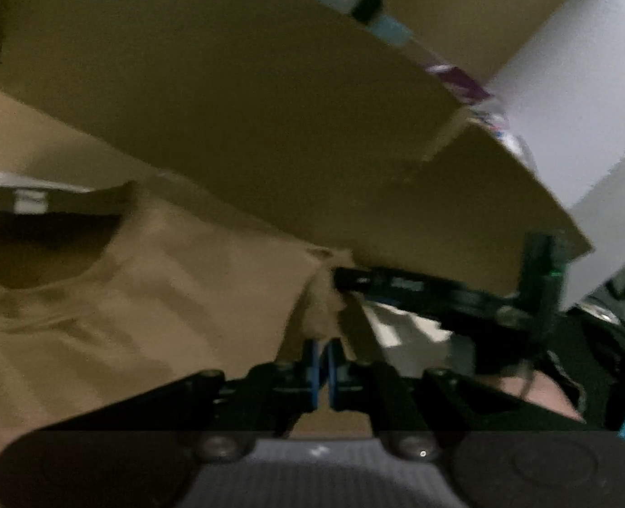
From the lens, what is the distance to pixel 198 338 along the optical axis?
20.1 centimetres

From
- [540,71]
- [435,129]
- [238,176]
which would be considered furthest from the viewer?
[540,71]

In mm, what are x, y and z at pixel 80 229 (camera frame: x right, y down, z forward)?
(-158, -18, 191)

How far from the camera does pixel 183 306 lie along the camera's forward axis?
0.680ft

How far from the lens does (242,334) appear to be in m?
0.22

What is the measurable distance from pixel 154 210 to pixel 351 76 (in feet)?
0.60

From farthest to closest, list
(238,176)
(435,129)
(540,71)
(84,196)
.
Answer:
1. (540,71)
2. (238,176)
3. (435,129)
4. (84,196)

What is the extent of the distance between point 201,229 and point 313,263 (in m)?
0.11

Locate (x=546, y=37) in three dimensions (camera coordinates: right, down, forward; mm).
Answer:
(371, -354, 359)

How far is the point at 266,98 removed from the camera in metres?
0.26

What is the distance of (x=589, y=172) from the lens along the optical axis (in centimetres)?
29.1

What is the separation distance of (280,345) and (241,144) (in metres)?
0.18

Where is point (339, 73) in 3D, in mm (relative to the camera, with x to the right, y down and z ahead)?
(21, -142, 239)

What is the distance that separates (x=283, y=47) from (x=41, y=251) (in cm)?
22.7

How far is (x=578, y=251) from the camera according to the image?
0.945 ft

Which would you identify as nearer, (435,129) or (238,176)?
(435,129)

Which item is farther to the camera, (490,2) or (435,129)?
(490,2)

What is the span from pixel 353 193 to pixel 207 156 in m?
0.14

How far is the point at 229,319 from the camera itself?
22.3 centimetres

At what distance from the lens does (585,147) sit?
297mm

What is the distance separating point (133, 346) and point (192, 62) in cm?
22.7

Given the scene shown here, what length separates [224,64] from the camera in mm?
243
